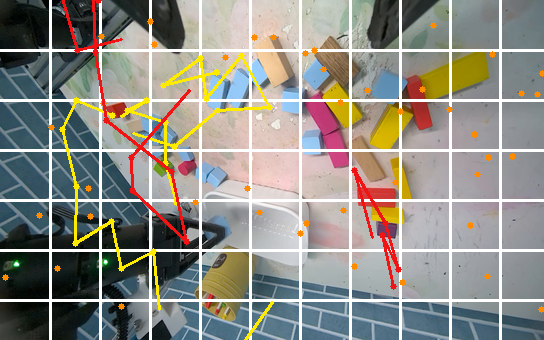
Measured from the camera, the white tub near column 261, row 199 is 0.380 m away.
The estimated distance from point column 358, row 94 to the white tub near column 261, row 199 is 0.244 m.
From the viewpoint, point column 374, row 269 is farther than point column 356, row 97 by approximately 0.150 m.
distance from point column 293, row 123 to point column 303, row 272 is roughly 0.406 m
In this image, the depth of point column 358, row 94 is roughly 0.277 m.
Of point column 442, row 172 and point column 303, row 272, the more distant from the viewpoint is point column 303, row 272.
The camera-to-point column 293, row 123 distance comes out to 0.335 m.
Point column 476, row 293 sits 0.364 m from the camera.
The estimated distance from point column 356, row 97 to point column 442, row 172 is 0.168 m.
